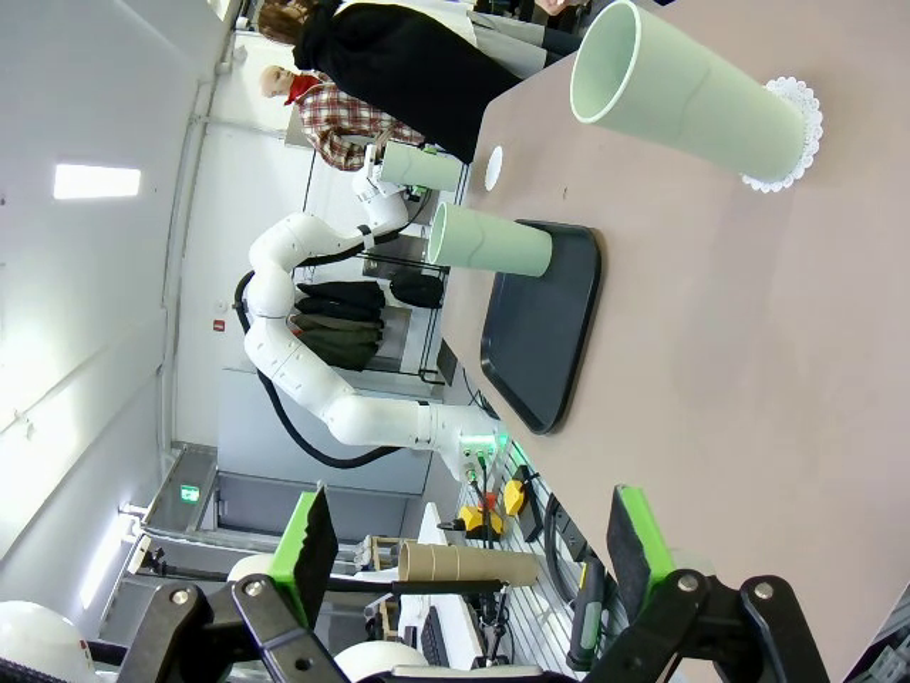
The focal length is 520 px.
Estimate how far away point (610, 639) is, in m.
0.643
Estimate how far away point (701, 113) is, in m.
0.262
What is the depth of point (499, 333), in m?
0.861
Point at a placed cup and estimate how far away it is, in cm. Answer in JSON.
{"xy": [469, 238], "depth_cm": 65.0}
